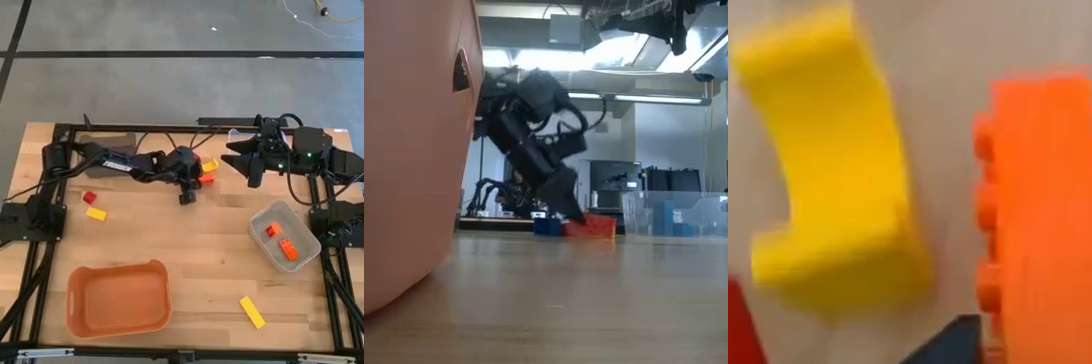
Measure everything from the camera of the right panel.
Could you tell me how far apart the spot at pixel (841, 102) and the orange block @ (1047, 243) really are? No need to be exact.
70 millimeters

Depth of the yellow block @ (837, 162) from the viewer? No need to be exact.
143 millimeters

What's the straight distance from the yellow block @ (837, 162) over to the spot at pixel (1020, 190)? No need to be exact.
55 millimeters

